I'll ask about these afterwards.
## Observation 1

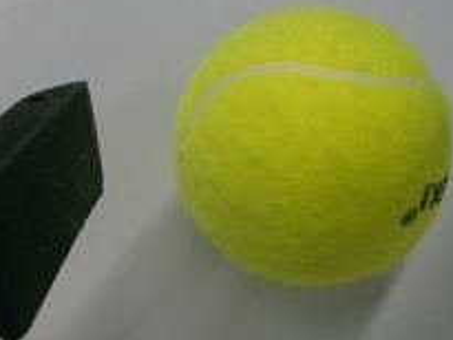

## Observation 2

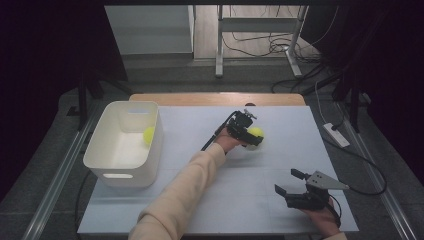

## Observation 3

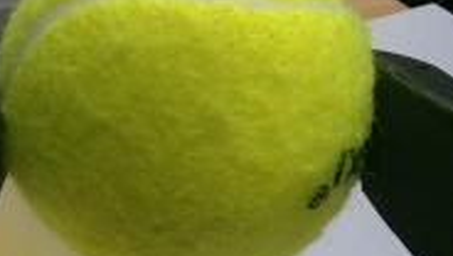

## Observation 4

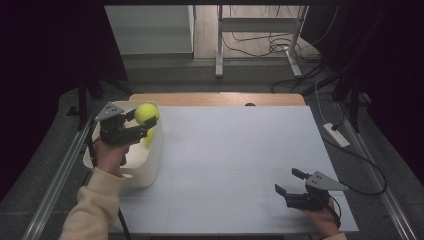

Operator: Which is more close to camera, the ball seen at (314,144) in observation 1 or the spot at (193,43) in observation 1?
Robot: ball seen at (314,144) in observation 1
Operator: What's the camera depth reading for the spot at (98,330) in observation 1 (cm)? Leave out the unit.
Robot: 13.3
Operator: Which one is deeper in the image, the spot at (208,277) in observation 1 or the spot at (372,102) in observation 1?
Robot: spot at (208,277) in observation 1
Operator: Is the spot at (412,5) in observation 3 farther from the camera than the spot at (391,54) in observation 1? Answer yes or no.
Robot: Yes
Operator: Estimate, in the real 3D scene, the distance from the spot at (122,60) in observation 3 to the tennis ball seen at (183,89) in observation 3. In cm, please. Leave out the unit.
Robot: 1.0
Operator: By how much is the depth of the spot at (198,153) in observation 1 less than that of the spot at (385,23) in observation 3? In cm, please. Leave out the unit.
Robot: 55.0
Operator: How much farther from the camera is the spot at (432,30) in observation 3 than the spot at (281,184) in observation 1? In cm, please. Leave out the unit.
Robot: 57.3
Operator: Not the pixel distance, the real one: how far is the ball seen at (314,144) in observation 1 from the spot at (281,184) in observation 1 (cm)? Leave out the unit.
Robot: 0.9
